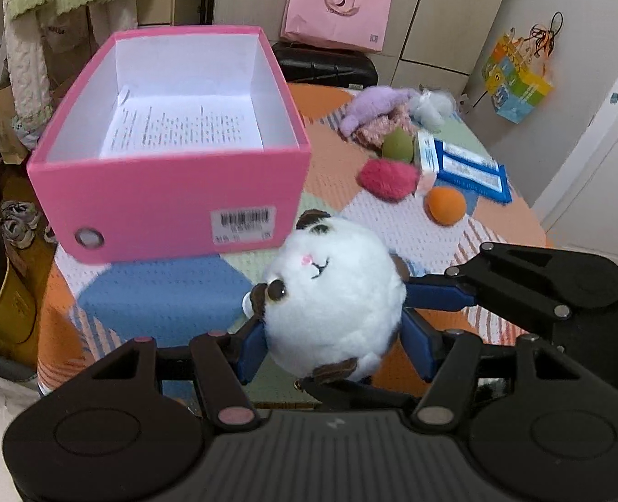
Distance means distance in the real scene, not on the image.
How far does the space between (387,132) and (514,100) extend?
2.440 feet

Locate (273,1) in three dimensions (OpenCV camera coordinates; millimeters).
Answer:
(-132, -798, 876)

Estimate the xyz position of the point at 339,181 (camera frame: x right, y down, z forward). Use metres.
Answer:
(0.033, -0.077, 0.371)

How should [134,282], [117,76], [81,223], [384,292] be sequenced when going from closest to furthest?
1. [384,292]
2. [81,223]
3. [134,282]
4. [117,76]

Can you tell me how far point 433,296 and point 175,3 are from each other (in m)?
1.29

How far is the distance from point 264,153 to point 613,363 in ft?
0.72

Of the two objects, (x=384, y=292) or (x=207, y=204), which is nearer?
(x=384, y=292)

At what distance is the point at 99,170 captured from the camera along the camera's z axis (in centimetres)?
18.1

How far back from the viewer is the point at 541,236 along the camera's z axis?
0.38m

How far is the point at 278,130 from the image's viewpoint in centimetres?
30.0

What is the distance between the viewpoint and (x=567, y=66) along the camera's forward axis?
0.67 meters

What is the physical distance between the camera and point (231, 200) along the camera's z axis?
0.766 feet

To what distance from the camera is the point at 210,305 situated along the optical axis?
0.26 metres

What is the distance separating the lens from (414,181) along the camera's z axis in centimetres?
35.2

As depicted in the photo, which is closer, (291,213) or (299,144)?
(299,144)

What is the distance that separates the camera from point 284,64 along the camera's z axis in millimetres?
891

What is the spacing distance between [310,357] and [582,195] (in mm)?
1139

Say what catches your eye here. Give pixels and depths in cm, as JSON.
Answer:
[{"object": "plush toy", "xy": [329, 307], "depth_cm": 12.5}, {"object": "open box", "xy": [170, 139], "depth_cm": 36.5}, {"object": "pink box", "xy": [170, 170], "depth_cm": 19.8}, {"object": "ball", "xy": [445, 204], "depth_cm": 34.3}, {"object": "packet", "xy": [471, 168], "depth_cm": 40.8}, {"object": "table", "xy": [165, 285], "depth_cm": 25.8}]
